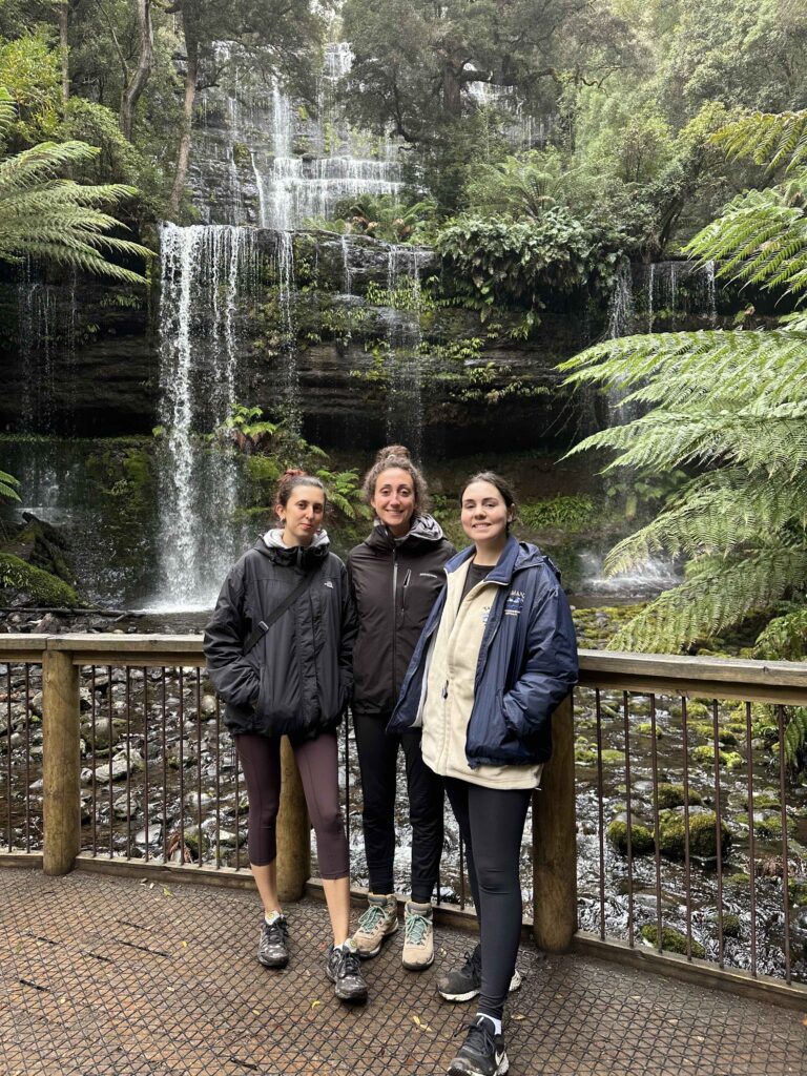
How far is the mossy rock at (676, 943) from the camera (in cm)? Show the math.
Edges: (640, 932), (703, 947)
Actual size ≈ 31.4 cm
Size in pixels = √((703 − 640)² + (947 − 932)²) = 65 px
Focal length ≈ 710 px
Distance from the camera = focal length × actual size ÷ size in pixels = 710 × 31.4 ÷ 65 = 343.0 cm
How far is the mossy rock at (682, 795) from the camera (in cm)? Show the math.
Edges: (656, 800), (702, 799)
Actual size ≈ 32.9 cm
Size in pixels = √((702 − 656)² + (800 − 799)²) = 46 px
Distance from the camera = focal length × actual size ÷ size in pixels = 710 × 32.9 ÷ 46 = 507.8 cm
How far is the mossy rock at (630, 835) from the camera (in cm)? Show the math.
Edges: (606, 832), (654, 846)
Actual size ≈ 31.6 cm
Size in pixels = √((654 − 606)² + (846 − 832)²) = 50 px
Distance from the camera = focal length × actual size ÷ size in pixels = 710 × 31.6 ÷ 50 = 448.7 cm
